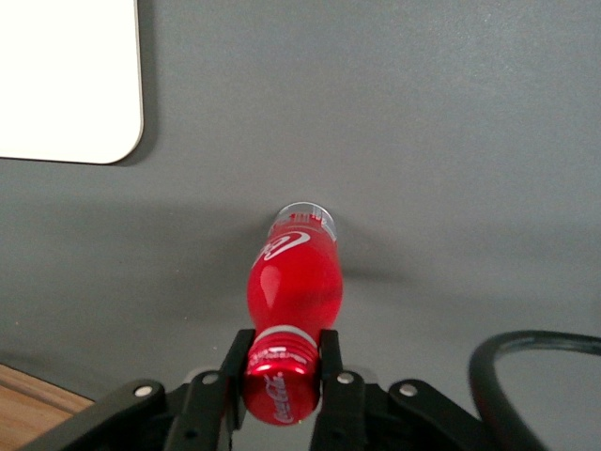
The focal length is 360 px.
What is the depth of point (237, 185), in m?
0.288
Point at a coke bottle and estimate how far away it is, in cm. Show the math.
Pixel: (293, 272)
Edge pixels: (249, 312), (337, 315)
Apparent size = √((337 - 249)² + (315 - 312)²) = 88 px
True size ≈ 4.4 cm
Distance = focal length × true size / apparent size = 360 × 4.4 / 88 = 18.0 cm
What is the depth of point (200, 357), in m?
0.327
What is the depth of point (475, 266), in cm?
29.9
